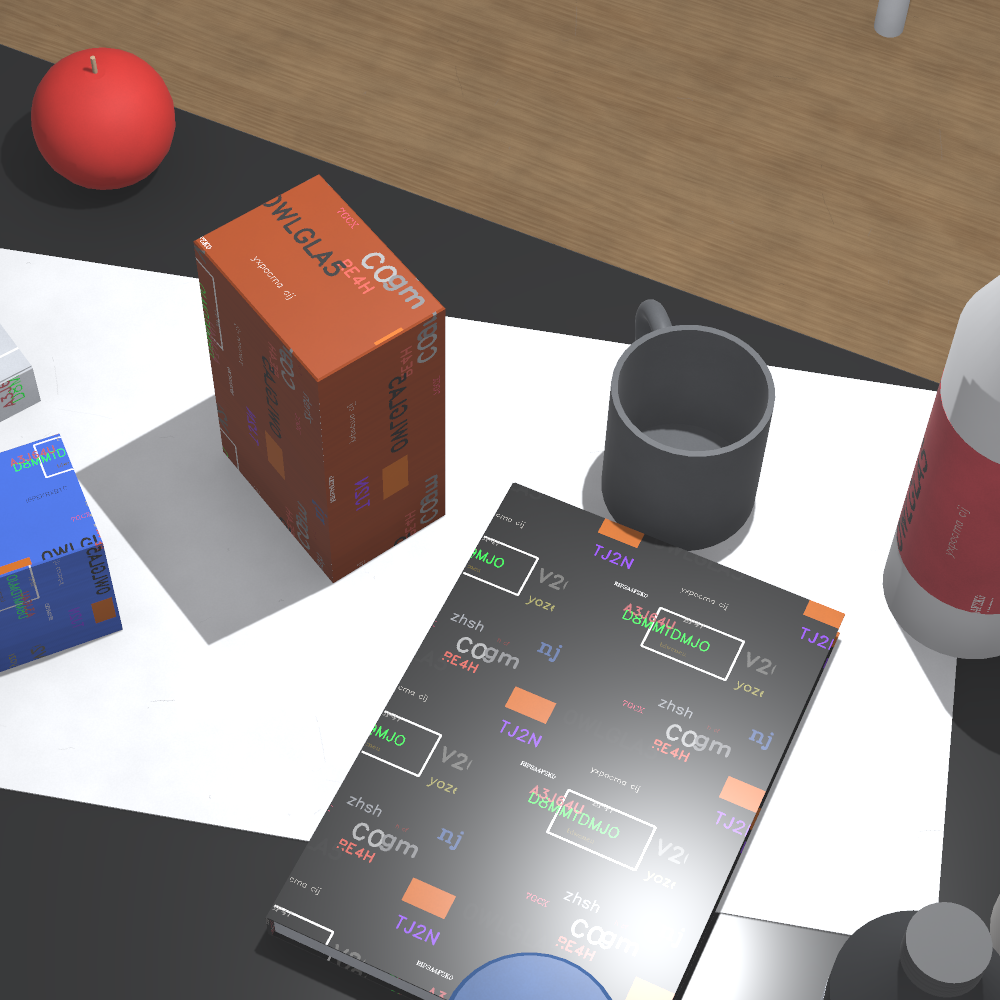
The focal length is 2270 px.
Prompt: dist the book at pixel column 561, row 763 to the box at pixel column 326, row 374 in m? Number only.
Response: 0.202

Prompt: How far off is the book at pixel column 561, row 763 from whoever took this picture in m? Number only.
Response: 0.987

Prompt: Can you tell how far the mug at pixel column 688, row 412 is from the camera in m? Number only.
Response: 1.099

